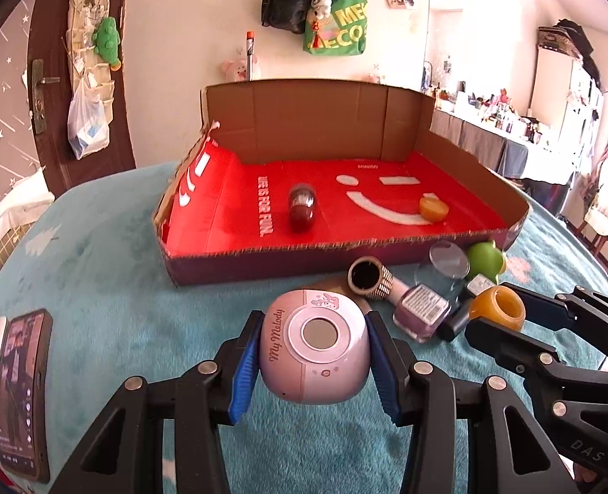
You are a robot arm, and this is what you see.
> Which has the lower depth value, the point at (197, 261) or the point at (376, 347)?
The point at (376, 347).
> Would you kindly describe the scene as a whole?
A black gripper with blue pads holds a pink item above a surface covered in blue-green cloth, with a second black gripper at the right. An open box with a red interior sits behind it, with several small items in and around it and a phone at the left. The background shows a room with a dark door, bags hanging up and a cluttered table.
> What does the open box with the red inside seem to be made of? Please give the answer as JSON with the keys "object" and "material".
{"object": "open box", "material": "cardboard"}
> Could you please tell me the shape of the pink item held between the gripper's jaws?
It has a rounded, softly squarish shape with a circle on its front.
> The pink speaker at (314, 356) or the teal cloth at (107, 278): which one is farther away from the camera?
The teal cloth.
